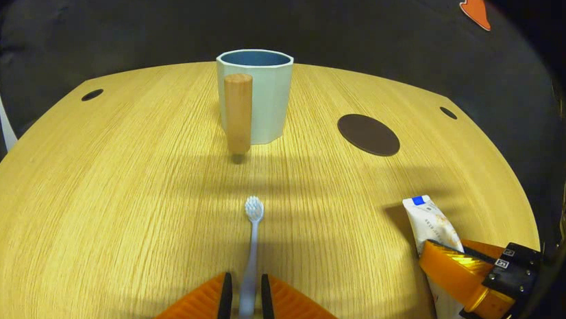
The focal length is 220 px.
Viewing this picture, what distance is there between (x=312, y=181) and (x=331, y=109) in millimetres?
158

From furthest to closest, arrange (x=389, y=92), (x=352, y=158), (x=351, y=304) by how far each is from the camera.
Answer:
(x=389, y=92), (x=352, y=158), (x=351, y=304)

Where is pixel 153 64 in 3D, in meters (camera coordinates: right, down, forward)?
(-0.268, -0.250, 0.378)

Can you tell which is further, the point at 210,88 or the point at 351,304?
the point at 210,88

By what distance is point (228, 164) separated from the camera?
0.22m

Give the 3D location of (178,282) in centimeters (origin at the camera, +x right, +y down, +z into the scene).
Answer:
(-7.7, 10.7, 12.9)

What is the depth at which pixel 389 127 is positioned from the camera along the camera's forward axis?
0.32 metres

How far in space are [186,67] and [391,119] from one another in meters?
0.41

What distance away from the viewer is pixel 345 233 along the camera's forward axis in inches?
7.24

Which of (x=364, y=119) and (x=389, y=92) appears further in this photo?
(x=389, y=92)

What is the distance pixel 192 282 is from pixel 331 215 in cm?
13.7

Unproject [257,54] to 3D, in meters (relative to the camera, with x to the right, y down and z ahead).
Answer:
(-0.024, -0.138, 0.226)

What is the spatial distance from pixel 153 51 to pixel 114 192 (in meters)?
0.36

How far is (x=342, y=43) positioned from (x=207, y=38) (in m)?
0.27

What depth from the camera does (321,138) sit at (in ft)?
0.89

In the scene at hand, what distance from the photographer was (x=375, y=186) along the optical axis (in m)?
0.23

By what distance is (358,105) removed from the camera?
0.35 m

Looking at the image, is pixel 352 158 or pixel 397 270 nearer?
pixel 397 270

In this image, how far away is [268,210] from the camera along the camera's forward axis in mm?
190

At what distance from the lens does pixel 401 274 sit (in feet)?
0.52

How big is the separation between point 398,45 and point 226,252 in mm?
564

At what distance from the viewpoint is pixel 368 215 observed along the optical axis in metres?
0.20

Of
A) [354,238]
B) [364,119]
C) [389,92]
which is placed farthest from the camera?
[389,92]
